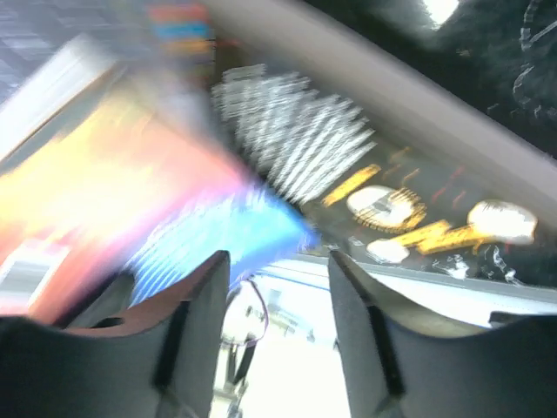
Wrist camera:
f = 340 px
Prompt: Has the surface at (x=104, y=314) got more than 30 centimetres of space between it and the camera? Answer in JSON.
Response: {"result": false}

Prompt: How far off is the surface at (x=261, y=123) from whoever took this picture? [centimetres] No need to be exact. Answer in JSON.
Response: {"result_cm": 17}

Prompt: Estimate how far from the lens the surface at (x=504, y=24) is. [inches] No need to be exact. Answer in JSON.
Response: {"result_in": 4}

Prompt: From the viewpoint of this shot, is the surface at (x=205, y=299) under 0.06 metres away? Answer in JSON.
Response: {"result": false}

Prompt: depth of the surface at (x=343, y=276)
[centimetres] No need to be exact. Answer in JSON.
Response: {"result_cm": 11}

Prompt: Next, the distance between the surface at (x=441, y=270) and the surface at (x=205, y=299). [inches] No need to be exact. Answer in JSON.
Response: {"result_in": 9}

